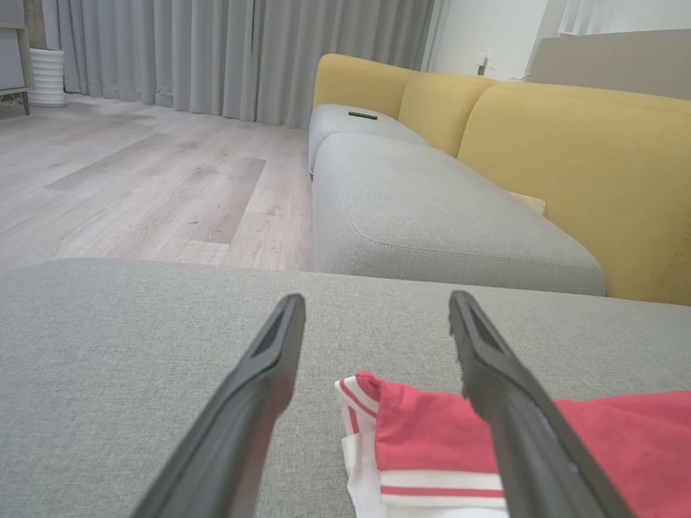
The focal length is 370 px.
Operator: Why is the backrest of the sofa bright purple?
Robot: The sofa's backrest is actually yellow, not purple.
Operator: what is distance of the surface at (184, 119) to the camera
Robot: 306.7 cm
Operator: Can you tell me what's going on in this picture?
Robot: A two-fingered gripper is held over a grey sofa seat with a red and white striped cloth on it, in a room with a wooden floor and long curtains.
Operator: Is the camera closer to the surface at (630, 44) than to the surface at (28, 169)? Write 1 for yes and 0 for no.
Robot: 1
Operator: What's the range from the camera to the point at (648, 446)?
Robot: 21.3 cm
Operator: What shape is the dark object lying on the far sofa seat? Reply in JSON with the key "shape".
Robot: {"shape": "thin rectangle"}
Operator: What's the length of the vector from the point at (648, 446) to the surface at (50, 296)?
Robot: 47.3 cm
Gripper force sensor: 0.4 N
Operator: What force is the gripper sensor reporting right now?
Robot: The gripper force sensor is reporting 0.4 N.
